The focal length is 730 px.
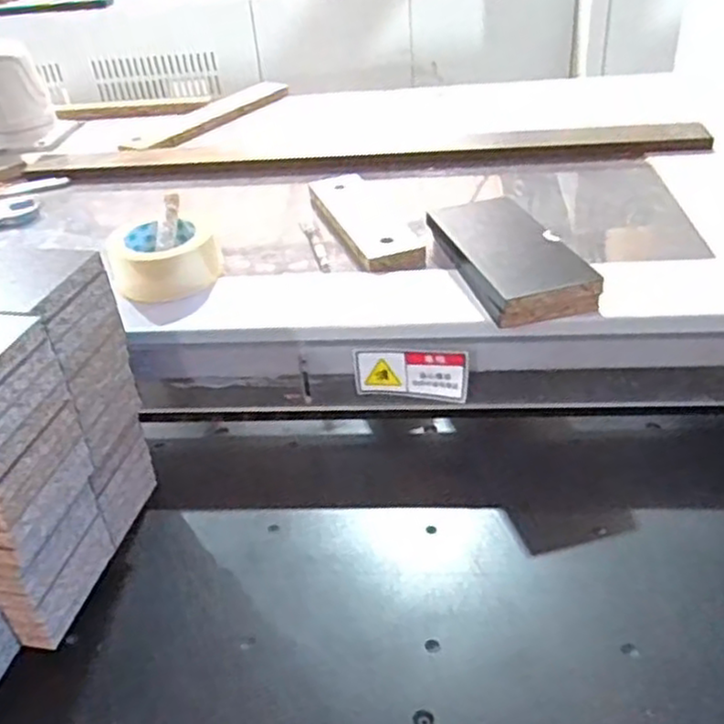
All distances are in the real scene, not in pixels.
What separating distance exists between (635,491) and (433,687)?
0.242 metres

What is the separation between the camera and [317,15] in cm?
265.2

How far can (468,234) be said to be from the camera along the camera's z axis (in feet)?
2.295

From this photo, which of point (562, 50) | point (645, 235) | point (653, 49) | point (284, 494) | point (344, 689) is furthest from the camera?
point (562, 50)

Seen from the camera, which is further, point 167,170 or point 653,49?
point 653,49

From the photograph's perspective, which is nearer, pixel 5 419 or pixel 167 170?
pixel 5 419

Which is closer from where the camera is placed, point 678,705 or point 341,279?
point 678,705

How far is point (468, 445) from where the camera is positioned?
679mm

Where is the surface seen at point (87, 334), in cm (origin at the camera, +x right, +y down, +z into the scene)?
(-19.8, -2.0, 52.2)

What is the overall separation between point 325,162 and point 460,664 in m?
0.711

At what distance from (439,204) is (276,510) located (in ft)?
1.217

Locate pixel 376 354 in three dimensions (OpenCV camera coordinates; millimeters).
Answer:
(13, -6, 644)

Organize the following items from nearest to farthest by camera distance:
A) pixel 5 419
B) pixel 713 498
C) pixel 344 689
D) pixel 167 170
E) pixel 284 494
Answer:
pixel 5 419, pixel 344 689, pixel 713 498, pixel 284 494, pixel 167 170

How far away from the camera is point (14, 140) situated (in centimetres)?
115.7

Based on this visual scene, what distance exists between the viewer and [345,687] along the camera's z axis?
0.479 m

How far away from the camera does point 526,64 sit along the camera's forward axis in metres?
2.557

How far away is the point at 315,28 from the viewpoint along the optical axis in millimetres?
2687

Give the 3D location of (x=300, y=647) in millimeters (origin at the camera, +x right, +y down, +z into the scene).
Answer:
(-43, 199, 507)

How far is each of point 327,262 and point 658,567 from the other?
0.412 meters

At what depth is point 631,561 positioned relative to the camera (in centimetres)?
54.5

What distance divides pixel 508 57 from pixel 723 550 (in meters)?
2.336

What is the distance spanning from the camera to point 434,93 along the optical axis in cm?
125.4

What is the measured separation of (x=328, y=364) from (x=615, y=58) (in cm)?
213.3
